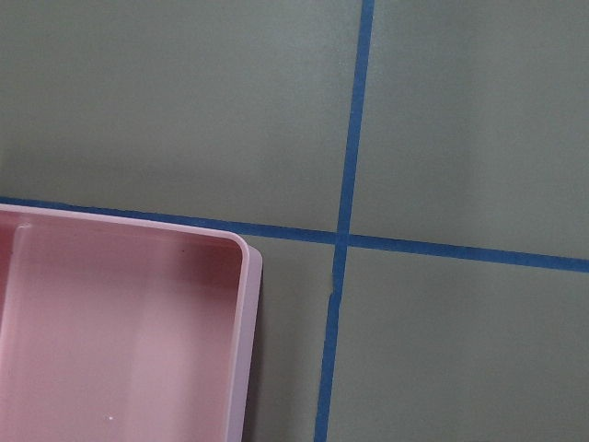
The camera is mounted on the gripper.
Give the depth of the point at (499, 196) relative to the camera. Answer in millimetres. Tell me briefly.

343 mm or so.

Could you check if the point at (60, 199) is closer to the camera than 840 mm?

Yep.

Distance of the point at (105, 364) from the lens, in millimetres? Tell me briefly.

Approximately 361 mm.

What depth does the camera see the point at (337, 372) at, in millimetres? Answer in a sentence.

The depth is 346 mm.

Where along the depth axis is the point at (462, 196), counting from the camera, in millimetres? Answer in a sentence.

The depth is 346 mm.

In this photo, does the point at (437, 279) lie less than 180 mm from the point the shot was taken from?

Nope.

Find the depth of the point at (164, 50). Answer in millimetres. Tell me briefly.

About 380 mm from the camera.

